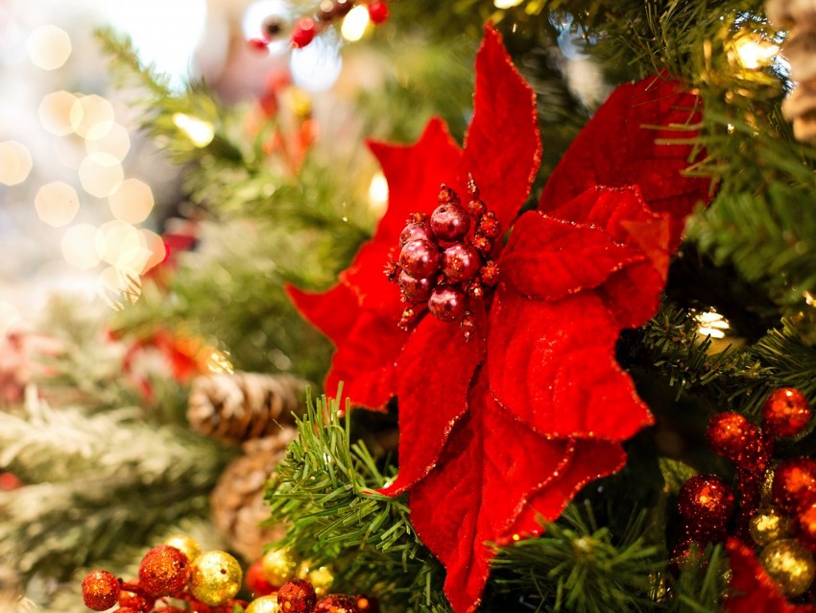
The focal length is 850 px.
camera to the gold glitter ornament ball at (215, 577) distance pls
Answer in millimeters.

323 mm.

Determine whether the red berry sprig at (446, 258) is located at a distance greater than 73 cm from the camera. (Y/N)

N.

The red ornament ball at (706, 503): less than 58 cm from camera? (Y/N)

Y.

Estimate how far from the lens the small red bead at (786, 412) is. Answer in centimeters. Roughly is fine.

27 cm.

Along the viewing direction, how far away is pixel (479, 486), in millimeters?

300 mm.

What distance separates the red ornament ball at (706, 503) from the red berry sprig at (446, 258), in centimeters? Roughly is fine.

12 cm.

